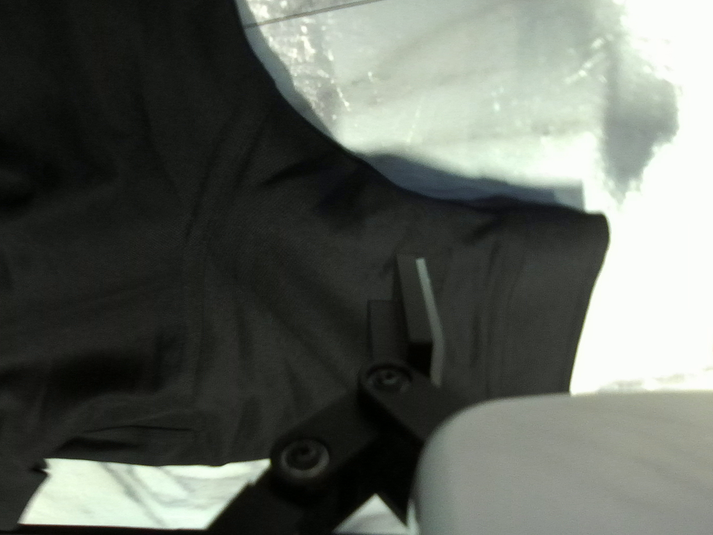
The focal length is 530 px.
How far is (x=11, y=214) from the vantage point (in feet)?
0.67

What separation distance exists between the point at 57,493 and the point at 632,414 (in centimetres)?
39.1

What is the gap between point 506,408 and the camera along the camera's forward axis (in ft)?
0.25

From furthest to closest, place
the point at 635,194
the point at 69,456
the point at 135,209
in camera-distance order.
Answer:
the point at 69,456
the point at 135,209
the point at 635,194

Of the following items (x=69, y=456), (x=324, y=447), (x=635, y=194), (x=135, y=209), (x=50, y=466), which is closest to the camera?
(x=324, y=447)

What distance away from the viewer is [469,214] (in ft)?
0.61

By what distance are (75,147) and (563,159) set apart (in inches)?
6.43

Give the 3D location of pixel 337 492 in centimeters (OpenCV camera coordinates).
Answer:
(-0.3, 3.8, 9.0)

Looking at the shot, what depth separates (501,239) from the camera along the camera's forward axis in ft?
0.62

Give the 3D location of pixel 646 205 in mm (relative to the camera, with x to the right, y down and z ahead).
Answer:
(96, -20, 179)

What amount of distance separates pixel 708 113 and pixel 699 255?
53 millimetres

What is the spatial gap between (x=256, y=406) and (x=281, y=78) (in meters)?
0.16

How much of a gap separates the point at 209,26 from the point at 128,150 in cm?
5.5

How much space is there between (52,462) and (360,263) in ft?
0.85

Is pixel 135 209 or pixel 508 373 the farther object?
pixel 508 373

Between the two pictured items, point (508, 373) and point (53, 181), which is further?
point (508, 373)

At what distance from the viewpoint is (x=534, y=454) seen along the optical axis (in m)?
0.07

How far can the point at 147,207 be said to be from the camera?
0.649 feet

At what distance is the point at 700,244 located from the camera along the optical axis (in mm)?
186

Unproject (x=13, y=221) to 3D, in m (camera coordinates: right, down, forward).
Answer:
(-0.133, -0.018, 0.206)

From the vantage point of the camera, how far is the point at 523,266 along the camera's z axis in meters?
0.20

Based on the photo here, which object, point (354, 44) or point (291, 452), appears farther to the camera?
point (354, 44)

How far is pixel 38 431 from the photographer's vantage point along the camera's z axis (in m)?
0.27
